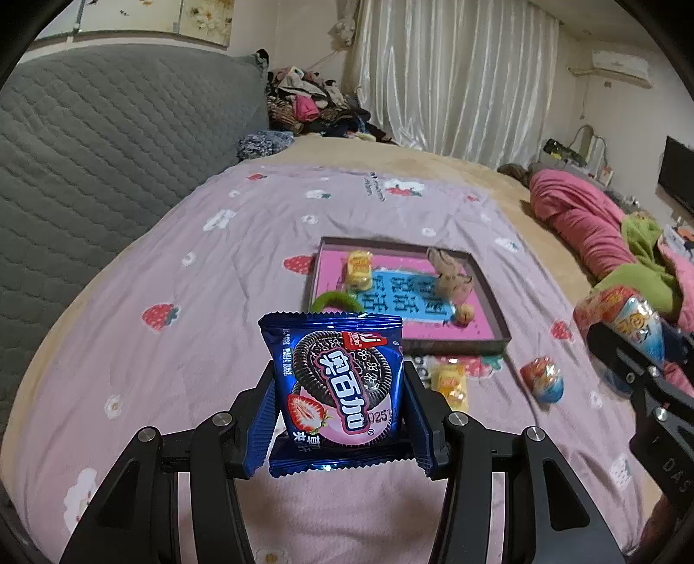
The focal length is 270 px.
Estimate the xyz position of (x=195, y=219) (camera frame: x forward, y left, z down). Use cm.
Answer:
(55.5, 35.7, -15.3)

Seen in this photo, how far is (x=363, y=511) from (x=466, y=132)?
295.3cm

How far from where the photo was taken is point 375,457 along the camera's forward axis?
0.286 ft

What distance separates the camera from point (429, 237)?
0.582 meters

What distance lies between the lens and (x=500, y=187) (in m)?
1.142

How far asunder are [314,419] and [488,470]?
63 millimetres

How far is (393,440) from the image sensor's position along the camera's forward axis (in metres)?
0.089

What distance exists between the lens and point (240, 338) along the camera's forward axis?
0.334 meters

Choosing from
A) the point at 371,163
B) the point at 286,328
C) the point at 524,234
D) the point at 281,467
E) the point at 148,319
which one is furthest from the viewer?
the point at 371,163

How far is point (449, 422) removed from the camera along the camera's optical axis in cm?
7.3

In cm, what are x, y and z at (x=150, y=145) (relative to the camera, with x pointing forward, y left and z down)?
(53.4, 54.8, -39.5)

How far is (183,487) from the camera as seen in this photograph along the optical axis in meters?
0.170

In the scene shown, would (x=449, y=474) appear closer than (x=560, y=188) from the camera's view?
Yes

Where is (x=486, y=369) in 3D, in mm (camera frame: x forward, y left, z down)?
(336, -203, 124)

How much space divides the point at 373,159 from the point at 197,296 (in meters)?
1.025

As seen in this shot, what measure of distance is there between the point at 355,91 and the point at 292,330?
2627mm

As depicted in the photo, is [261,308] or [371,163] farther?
[371,163]

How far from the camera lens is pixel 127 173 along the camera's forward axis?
470 millimetres

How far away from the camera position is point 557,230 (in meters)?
0.775

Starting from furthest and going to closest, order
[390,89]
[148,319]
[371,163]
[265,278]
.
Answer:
1. [390,89]
2. [371,163]
3. [265,278]
4. [148,319]

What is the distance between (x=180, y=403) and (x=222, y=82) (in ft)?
4.118

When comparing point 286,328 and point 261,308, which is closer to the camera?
point 286,328

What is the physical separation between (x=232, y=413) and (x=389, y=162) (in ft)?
4.063
